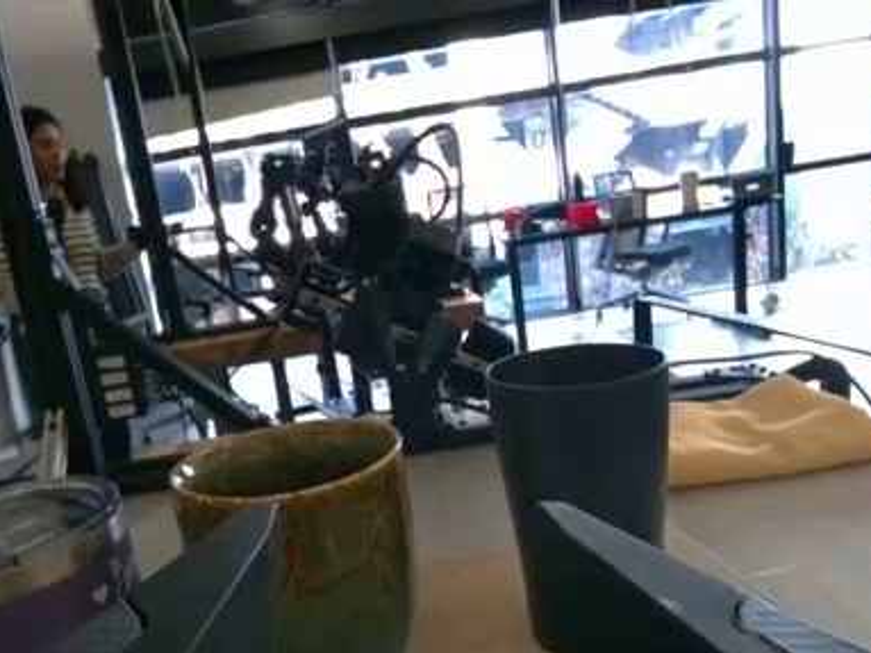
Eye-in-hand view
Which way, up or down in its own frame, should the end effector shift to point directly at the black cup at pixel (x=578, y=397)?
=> Down
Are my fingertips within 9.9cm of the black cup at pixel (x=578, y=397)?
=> Nope
